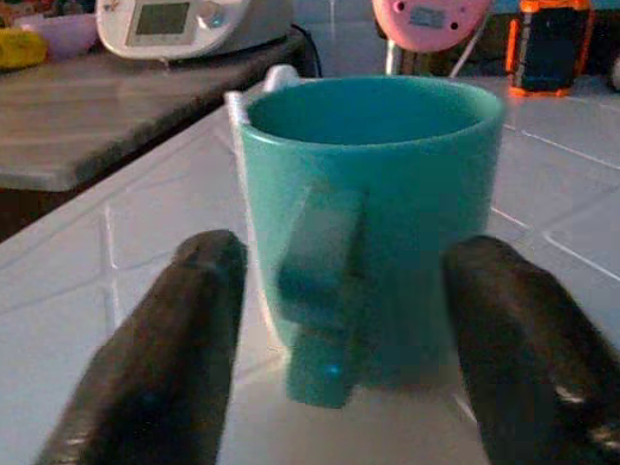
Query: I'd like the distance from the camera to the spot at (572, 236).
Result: About 24.2cm.
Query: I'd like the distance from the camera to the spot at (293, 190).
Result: About 12.0cm.
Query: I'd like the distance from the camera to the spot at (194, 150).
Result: About 40.2cm.
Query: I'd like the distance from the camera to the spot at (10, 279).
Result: About 23.8cm.
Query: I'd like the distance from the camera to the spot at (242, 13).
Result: About 66.2cm.
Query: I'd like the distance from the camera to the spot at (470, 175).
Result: About 12.2cm.
